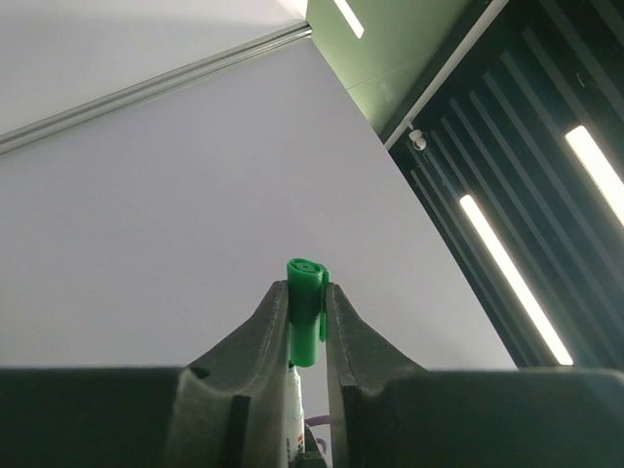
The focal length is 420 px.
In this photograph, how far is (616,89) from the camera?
2.098m

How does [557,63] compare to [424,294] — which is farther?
[557,63]

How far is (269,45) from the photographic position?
101.5cm

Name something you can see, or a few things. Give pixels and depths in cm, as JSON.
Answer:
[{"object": "green marker cap", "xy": [305, 309], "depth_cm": 14.5}]

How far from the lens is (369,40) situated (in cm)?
241.6

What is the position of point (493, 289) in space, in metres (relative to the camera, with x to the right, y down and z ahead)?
(1.415, 0.429, 3.235)

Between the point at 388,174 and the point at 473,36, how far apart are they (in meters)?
2.016

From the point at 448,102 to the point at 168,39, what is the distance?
100.80 inches

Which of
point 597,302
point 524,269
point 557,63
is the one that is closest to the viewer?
point 557,63

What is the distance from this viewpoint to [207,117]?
96.5 cm

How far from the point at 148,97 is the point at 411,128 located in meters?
2.465

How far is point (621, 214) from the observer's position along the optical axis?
199.8 centimetres

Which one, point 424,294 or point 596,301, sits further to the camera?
point 596,301

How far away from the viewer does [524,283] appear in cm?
285.8

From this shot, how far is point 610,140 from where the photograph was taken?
221.8 cm

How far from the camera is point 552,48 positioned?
2.298m

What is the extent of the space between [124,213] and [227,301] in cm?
28.8

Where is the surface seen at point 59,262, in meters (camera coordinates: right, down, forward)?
(-0.505, 0.058, 0.836)
